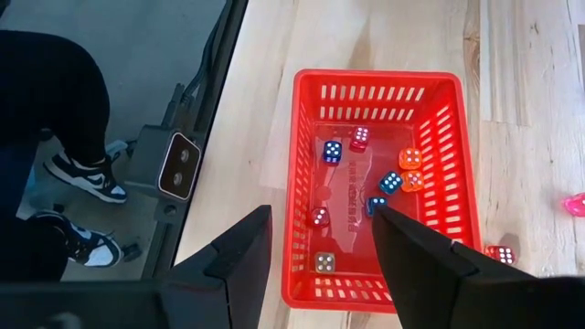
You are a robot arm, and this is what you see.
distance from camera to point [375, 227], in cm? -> 10.1 centimetres.
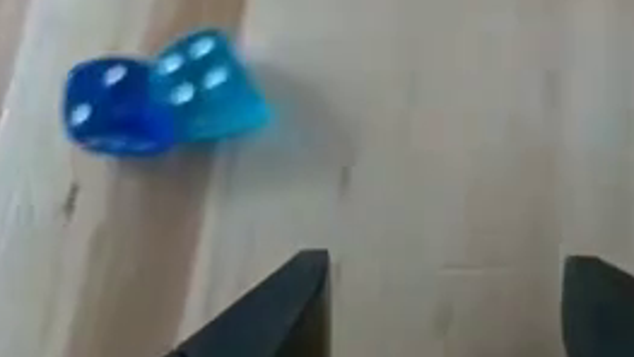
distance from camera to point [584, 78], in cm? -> 12.9 centimetres.
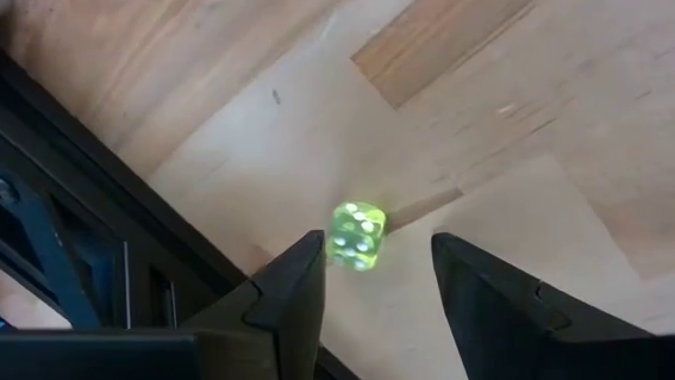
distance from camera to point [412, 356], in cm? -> 14.1 centimetres.
